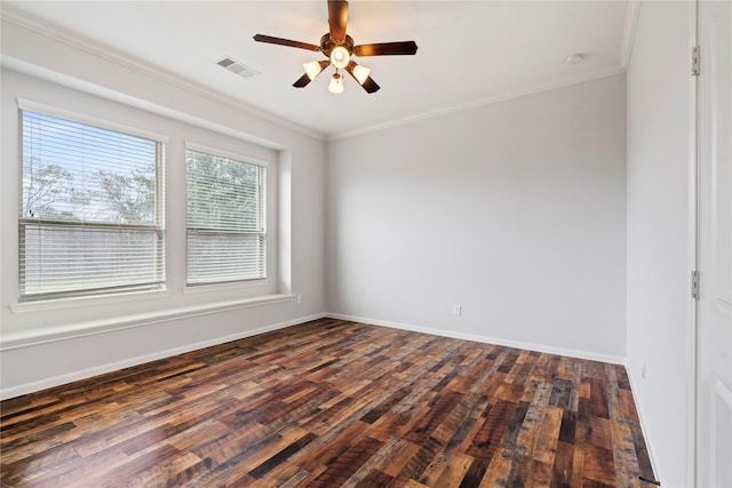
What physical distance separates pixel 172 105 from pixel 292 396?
10.5ft

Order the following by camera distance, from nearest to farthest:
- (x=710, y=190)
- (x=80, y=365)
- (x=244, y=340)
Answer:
1. (x=710, y=190)
2. (x=80, y=365)
3. (x=244, y=340)

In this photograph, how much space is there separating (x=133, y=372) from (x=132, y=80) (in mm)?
2792

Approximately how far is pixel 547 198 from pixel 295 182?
3.41 m

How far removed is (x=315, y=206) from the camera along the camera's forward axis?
212 inches

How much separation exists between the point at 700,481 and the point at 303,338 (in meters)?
3.66

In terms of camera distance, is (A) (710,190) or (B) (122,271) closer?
(A) (710,190)

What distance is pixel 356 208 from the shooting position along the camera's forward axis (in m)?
5.17

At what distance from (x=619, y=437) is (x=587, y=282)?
5.65 feet

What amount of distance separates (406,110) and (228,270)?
3.22m

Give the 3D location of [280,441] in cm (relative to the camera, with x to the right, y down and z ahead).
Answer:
(-52, 120, 201)

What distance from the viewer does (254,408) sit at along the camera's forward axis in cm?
242

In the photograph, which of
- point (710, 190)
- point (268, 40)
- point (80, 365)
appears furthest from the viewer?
point (80, 365)

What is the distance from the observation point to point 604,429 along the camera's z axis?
6.98 ft

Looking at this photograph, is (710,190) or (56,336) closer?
(710,190)

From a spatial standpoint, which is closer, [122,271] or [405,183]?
[122,271]

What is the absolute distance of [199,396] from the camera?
2617 millimetres

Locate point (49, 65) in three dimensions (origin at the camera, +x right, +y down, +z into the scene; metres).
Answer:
(-2.61, -1.47, 2.72)

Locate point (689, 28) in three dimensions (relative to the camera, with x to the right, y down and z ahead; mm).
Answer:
(1225, -820, 1251)

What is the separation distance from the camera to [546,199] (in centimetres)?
362

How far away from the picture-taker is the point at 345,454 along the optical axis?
1.88m

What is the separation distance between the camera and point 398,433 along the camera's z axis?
209cm

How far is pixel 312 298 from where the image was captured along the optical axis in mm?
5309
